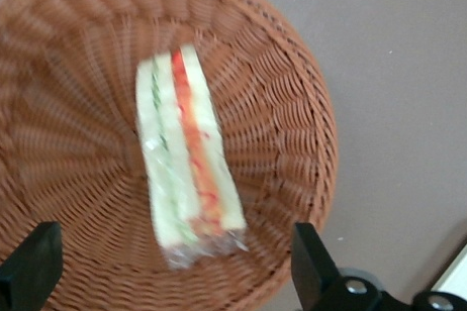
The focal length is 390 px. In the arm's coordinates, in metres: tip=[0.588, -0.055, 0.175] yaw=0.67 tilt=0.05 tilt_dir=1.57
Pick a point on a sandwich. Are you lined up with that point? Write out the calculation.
Sandwich: at (187, 153)
Where the gripper would land: (183, 183)
Offset right in the image ~ 0.002 m
Offset up in the image ~ 0.012 m
Image right, in the arm's axes = (cos(yaw), sin(yaw)) = (cos(0.67), sin(0.67)) = (0.784, 0.621)
Image up, in the arm's axes = (-sin(yaw), cos(yaw)) = (-0.621, 0.784)
Move = offset right * image right + offset up * image up = 0.002 * (0.784, 0.621) + 0.012 * (-0.621, 0.784) = (-0.006, 0.011) m
New position = tip + move = (0.588, -0.055) + (-0.006, 0.011) = (0.582, -0.044) m
Length of the move = sqrt((-0.006)**2 + 0.011**2) = 0.013 m
Lined up (within 0.02 m)? 0.013 < 0.02, so yes
